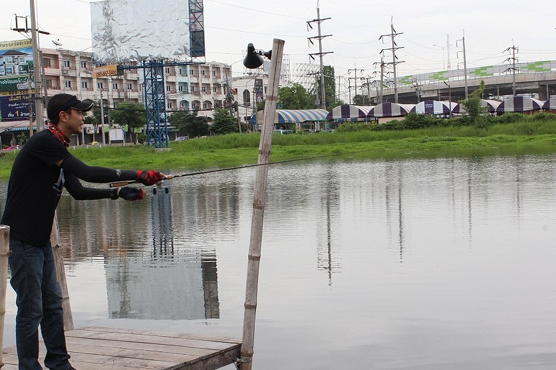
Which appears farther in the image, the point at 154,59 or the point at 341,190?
the point at 154,59

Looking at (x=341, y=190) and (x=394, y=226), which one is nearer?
(x=394, y=226)

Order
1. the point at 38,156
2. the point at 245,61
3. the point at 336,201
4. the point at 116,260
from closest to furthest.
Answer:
the point at 38,156 → the point at 245,61 → the point at 116,260 → the point at 336,201

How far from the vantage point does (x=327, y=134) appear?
2122 inches

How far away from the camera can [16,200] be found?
4796 mm

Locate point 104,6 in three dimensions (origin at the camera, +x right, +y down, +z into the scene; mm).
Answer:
(-11218, -11583, 51216)

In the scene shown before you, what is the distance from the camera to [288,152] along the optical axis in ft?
147

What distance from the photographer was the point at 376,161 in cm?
3773

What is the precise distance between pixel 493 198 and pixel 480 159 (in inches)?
596

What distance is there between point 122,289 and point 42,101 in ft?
99.1

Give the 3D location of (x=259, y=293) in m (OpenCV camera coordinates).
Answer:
(-0.21, 1.26, 9.11)

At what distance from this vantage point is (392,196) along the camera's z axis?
64.7ft

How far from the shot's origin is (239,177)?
3147 cm

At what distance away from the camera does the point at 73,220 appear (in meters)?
18.0

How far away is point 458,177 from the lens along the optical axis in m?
24.2

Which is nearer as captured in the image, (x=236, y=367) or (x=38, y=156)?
(x=38, y=156)

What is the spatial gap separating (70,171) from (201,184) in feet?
77.4

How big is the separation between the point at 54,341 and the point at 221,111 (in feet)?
231

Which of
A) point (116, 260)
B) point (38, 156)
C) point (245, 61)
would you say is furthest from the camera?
point (116, 260)

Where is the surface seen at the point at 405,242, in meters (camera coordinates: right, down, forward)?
(1.98, 0.89, 12.23)

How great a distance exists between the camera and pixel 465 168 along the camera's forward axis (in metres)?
27.9

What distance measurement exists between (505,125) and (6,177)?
32.7 metres

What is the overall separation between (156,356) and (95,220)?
41.4 feet
